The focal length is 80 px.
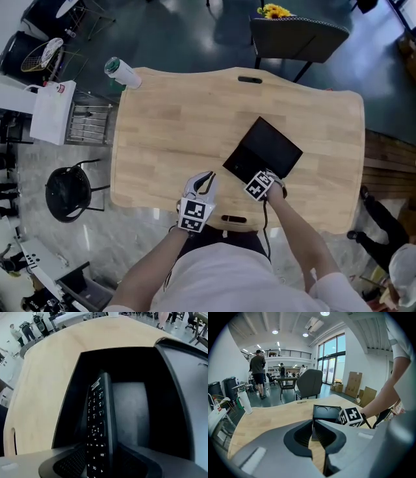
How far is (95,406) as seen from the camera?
113 mm

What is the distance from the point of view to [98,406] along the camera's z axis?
0.363 ft

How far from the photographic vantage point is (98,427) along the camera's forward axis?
0.325 ft

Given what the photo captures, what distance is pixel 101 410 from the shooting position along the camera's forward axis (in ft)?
0.36

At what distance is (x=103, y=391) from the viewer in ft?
0.38

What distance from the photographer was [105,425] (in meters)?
0.10

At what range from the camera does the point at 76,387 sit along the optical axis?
0.13 meters

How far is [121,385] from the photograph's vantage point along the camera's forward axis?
16.9 centimetres
